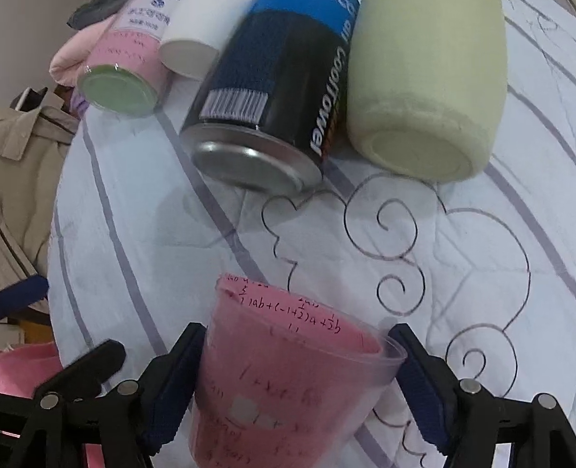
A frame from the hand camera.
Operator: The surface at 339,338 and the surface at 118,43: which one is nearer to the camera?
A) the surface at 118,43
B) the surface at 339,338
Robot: B
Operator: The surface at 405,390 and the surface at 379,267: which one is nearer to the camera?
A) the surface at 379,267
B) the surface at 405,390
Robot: B
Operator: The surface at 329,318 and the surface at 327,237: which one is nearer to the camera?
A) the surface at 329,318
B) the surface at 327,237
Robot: A
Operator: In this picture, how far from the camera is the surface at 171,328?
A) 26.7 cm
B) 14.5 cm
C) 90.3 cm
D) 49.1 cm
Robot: B
